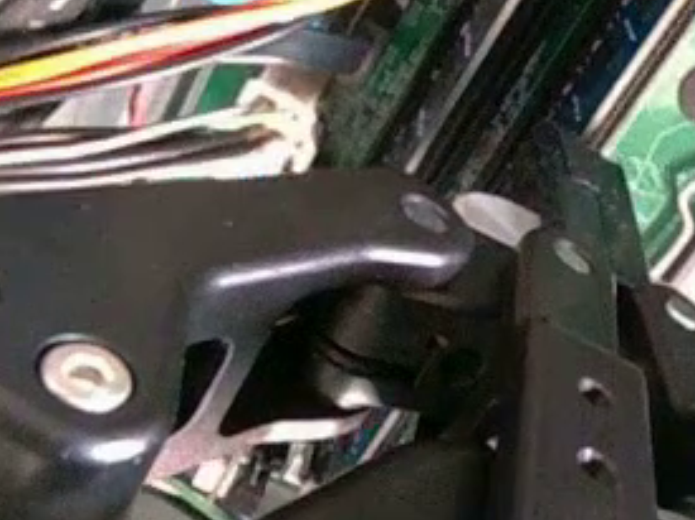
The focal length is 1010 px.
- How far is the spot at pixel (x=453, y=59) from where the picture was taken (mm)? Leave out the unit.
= 164
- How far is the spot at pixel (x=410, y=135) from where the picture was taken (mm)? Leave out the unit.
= 174
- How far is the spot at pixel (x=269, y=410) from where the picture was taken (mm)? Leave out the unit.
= 112
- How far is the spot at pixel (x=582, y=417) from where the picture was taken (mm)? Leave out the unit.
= 89
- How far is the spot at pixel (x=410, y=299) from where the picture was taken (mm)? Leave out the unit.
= 113
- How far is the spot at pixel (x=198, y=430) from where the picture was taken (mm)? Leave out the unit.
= 104
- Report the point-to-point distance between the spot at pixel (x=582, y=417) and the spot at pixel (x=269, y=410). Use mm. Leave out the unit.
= 37
